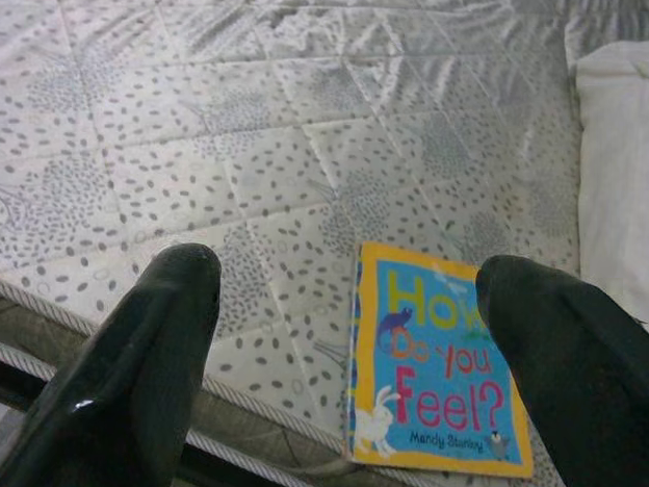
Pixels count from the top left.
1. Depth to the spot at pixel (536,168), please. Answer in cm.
Looking through the camera, the spot at pixel (536,168) is about 54.9 centimetres away.
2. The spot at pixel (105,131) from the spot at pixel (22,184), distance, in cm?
The distance separating the spot at pixel (105,131) and the spot at pixel (22,184) is roughly 8.5 centimetres.
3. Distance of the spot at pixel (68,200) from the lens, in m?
The spot at pixel (68,200) lies at roughly 0.358 metres from the camera.
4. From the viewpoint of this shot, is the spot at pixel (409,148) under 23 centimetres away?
No.
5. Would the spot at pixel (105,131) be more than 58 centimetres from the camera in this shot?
No.
